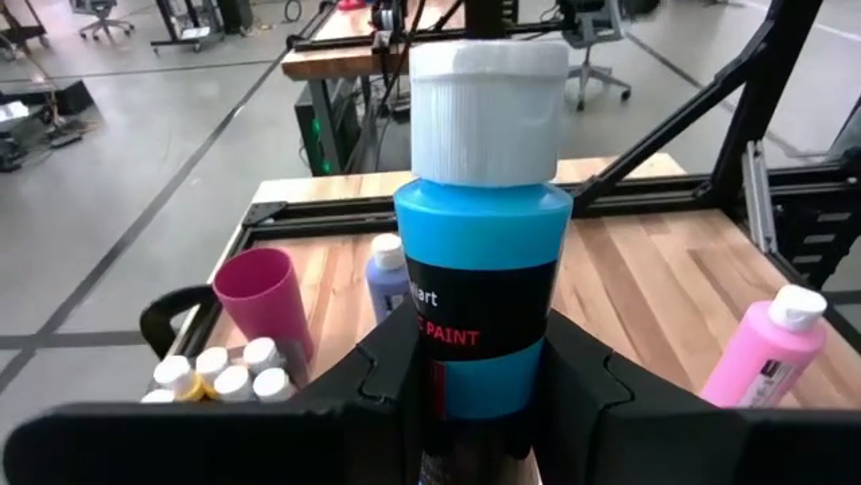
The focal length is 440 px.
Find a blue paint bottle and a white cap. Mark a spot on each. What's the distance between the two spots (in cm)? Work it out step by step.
Blue paint bottle: pixel (482, 210), depth: about 6.7 cm
White cap: pixel (486, 82), depth: about 6.4 cm
Difference across the image: about 1.9 cm
Depth difference = 6.7 - 6.4 = 0.3 cm
Total distance = sqrt(difference across the image^2 + depth difference^2) = sqrt(1.9^2 + 0.3^2) = 1.9 cm
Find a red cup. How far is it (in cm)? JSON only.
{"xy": [256, 282], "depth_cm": 45.9}
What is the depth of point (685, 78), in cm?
337.9
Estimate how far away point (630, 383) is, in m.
0.064
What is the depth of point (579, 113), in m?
3.050
